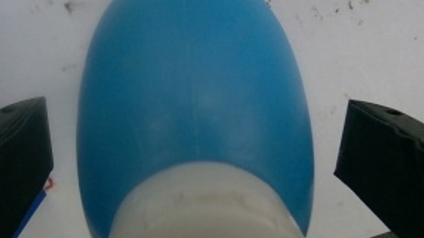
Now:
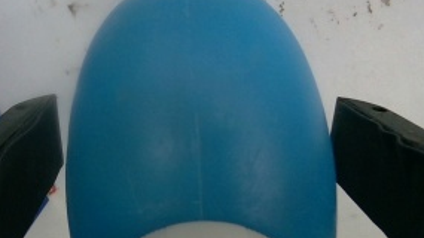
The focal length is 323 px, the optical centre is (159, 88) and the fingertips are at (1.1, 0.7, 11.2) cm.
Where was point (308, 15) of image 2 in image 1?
[293, 12]
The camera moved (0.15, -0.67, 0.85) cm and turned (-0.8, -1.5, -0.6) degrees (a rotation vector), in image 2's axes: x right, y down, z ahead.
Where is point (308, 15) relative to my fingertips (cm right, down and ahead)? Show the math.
Same point in image 1: (293, 12)
Lens distortion: small
Without the rotation = (293, 12) rotated by (0.8, 1.5, 0.6) degrees = (304, 8)
Shift in y = 8 - 15 = -7 px, too small to triangulate
Depth ≈ 20.1 cm
Right of the camera = (x - centre x) × depth / focal length = (308 - 159) × 20.1 / 323 = 9.3 cm
Down from the camera = (y - centre y) × depth / focal length = (15 - 88) × 20.1 / 323 = -4.5 cm
Offset = (right, down, depth) - fingertips = (9.3, -4.5, 20.1) - (1.1, 0.7, 11.2) = (8.2, -5.2, 8.9) cm
Between the fingers? no
